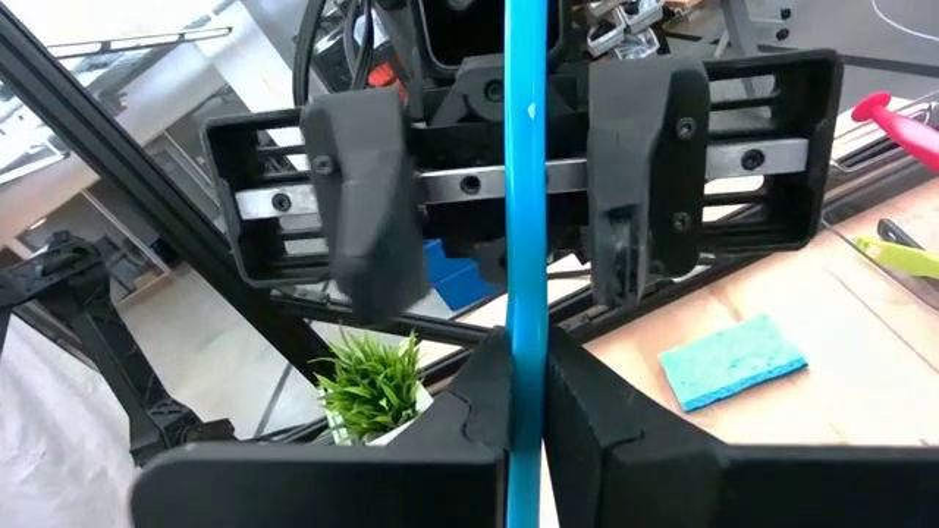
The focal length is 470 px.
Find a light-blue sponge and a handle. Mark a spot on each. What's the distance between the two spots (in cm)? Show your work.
Light-blue sponge: pixel (744, 354), depth ~ 40.4 cm
Handle: pixel (911, 132), depth ~ 37.6 cm
Offset across the image ~ 21.8 cm
Depth offset = 40.4 - 37.6 = 2.8 cm
Total distance = sqrt(offset across the image**2 + depth offset**2) = sqrt(21.8**2 + 2.8**2) = 22.0 cm
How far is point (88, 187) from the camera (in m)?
4.525
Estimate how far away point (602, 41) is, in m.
1.855
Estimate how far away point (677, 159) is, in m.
0.121
